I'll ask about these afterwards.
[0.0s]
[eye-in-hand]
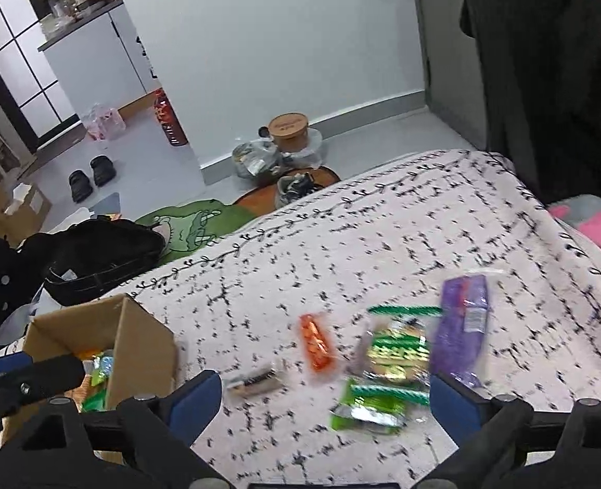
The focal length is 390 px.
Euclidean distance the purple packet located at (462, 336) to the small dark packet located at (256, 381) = 0.179 m.
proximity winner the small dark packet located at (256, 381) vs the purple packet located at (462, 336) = The purple packet.
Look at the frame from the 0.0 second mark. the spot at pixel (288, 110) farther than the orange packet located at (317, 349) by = 1.064 m.
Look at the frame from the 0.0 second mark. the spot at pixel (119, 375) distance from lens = 0.287 m.
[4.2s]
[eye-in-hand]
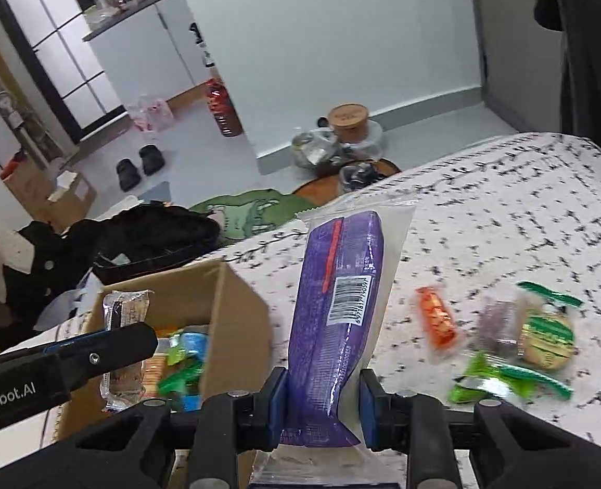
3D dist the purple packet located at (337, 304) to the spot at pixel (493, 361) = 0.182 m.
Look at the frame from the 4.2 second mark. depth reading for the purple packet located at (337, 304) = 0.137 m.
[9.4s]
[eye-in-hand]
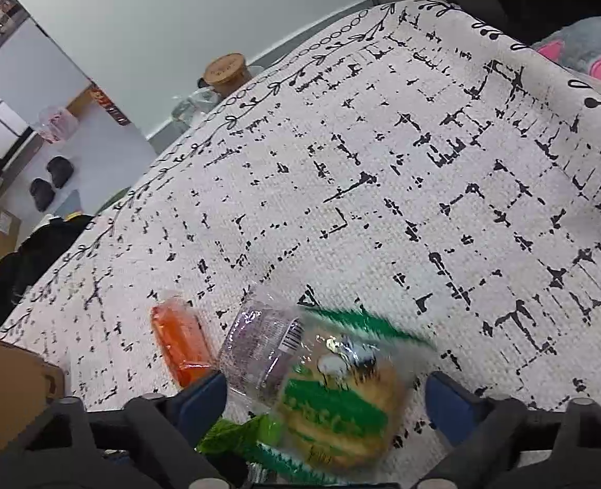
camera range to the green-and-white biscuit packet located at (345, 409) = 0.126 m.
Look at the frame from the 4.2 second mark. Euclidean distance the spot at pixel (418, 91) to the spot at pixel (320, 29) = 0.445 m.
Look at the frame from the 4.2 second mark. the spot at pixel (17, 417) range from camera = 0.094 m.
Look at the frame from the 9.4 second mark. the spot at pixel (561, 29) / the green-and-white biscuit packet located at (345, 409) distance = 0.239 m.
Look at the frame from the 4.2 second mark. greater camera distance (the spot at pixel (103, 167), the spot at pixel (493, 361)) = The spot at pixel (103, 167).
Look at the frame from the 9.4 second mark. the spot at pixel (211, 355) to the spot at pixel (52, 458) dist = 0.157 m.
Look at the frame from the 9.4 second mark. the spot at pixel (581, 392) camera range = 0.114 m.
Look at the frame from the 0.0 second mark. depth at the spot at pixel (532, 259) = 0.317 m.
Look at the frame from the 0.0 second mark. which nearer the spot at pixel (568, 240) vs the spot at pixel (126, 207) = The spot at pixel (568, 240).
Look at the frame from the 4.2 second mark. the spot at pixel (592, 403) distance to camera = 0.211 m.
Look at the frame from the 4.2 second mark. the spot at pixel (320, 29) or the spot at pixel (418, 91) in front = The spot at pixel (320, 29).
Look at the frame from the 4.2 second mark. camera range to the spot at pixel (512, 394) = 0.230 m.
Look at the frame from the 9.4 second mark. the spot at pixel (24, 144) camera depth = 2.424 m.
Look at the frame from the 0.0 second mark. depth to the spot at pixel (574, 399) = 0.228 m.
